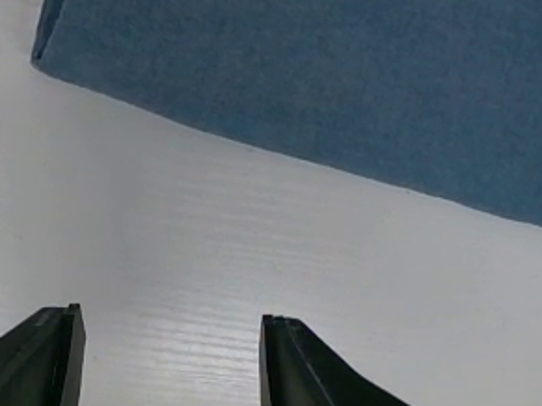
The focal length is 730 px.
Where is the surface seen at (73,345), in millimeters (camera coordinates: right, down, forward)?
(-41, 29, 147)

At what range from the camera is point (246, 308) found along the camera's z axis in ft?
1.035

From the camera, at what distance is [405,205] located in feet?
1.088

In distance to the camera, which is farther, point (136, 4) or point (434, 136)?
point (434, 136)

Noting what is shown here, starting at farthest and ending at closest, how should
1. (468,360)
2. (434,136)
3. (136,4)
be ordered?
(468,360), (434,136), (136,4)

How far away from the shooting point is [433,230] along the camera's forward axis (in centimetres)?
34.1

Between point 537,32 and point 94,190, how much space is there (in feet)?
0.648

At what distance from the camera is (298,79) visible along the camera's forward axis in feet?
0.942

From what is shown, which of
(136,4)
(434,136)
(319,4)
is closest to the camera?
(136,4)

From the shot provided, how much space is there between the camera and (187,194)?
0.291 meters

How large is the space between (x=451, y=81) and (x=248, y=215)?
0.101 metres

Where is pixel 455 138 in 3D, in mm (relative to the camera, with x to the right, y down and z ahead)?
(78, -27, 324)

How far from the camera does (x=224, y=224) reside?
0.986ft

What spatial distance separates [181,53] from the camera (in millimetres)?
265

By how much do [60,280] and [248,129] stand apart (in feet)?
0.309

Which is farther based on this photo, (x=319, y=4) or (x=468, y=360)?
(x=468, y=360)

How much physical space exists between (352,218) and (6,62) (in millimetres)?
157

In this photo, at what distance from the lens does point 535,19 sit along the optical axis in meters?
0.323

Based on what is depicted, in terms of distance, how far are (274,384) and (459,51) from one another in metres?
0.214

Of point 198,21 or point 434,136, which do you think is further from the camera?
point 434,136

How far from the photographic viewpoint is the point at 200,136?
0.287m

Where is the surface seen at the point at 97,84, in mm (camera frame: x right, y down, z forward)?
(-62, -42, 258)

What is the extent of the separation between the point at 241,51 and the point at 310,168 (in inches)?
2.38
